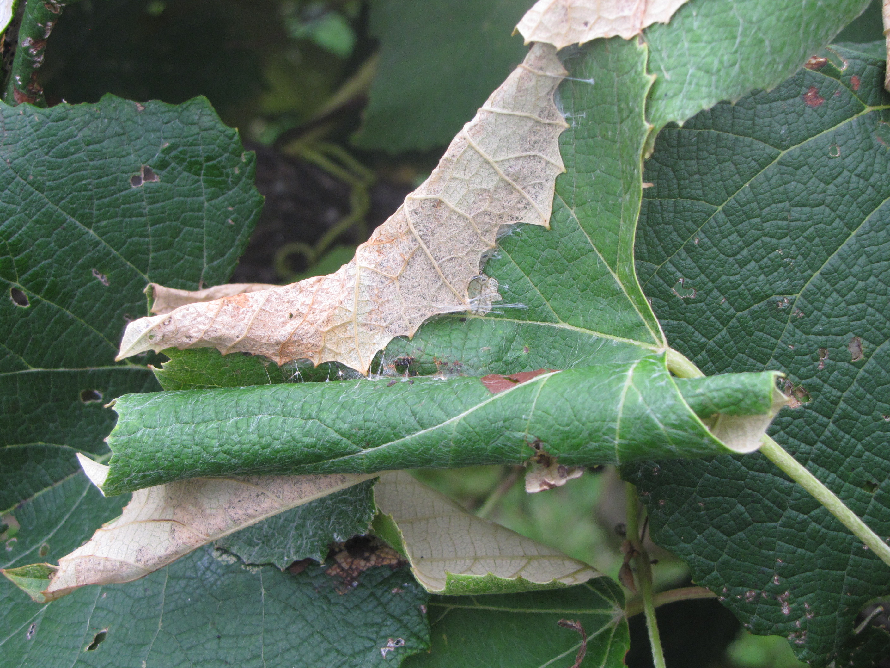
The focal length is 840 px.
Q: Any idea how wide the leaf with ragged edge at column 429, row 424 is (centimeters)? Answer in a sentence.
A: The span of the leaf with ragged edge at column 429, row 424 from edge to edge is 1.3 centimeters.
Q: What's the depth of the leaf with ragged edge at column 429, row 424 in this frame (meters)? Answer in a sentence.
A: From the lens, the leaf with ragged edge at column 429, row 424 is about 0.129 meters away.
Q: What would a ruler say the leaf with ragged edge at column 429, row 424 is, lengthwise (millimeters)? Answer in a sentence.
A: Measured end to end, the leaf with ragged edge at column 429, row 424 is approximately 105 millimeters.
